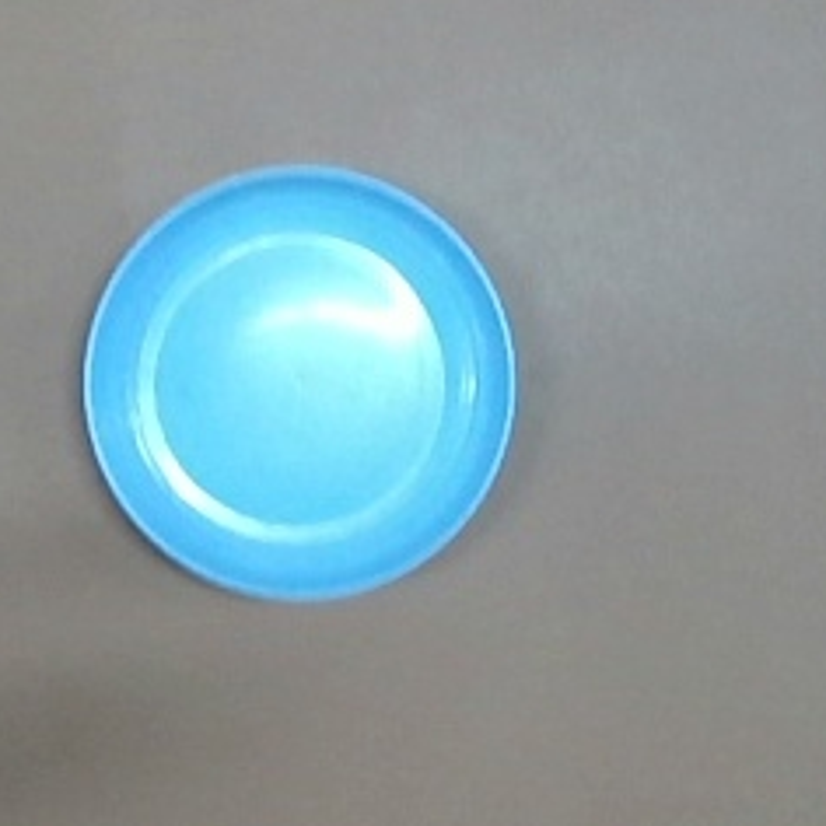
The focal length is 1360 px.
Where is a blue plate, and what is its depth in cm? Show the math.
Pixel: (299, 355)
Edge pixels: (85, 383), (512, 383)
Apparent size = 512 - 85 = 427 px
True size ≈ 19.6 cm
Depth = focal length × true size / apparent size = 1360 × 19.6 / 427 = 62.4 cm
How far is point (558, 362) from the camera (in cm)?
64.8
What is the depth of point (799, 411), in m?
0.654
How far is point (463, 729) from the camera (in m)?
0.649
